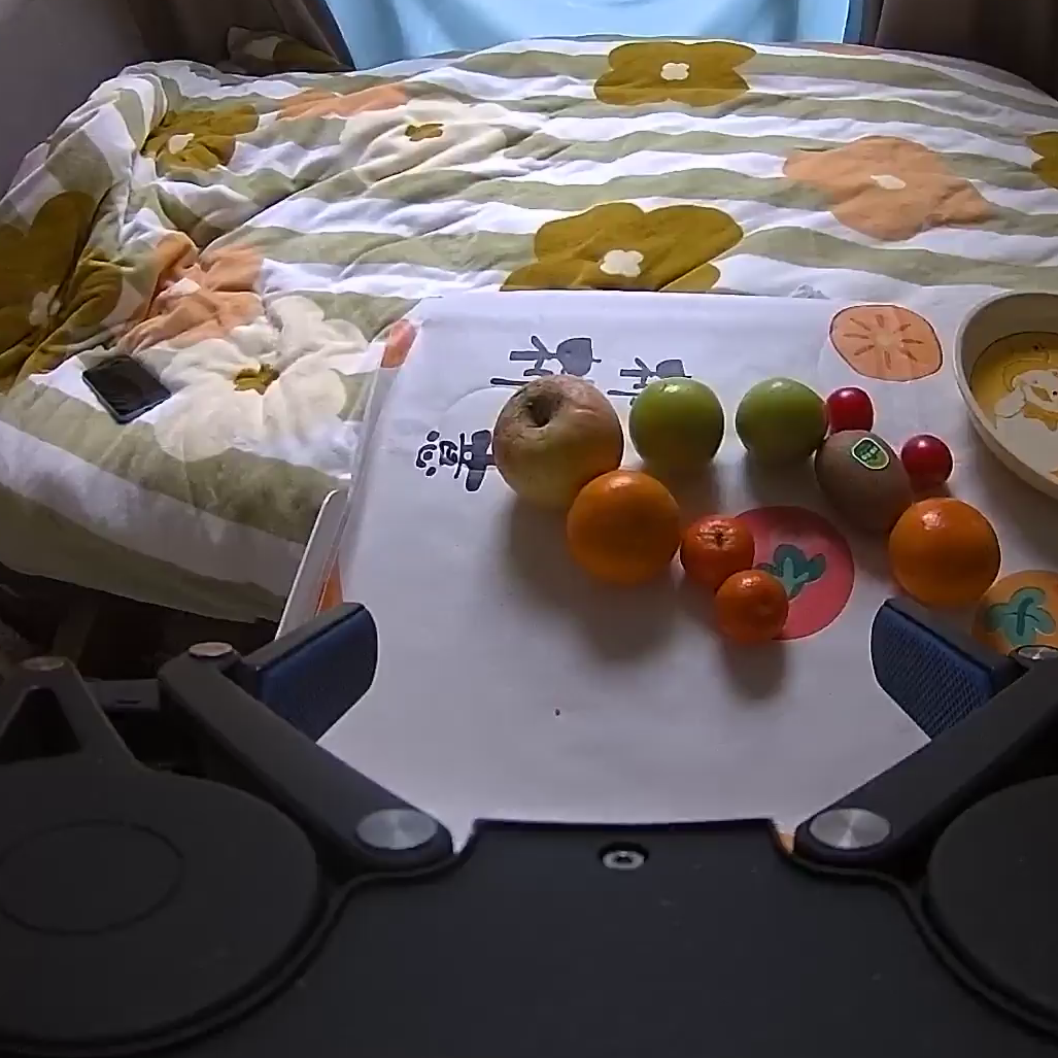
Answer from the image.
[request] Edge to edge, how wide is the apple at x=558, y=434?
[reply] 0.071 m
[request] What is the depth value of the phone at x=123, y=383?
[reply] 0.824 m
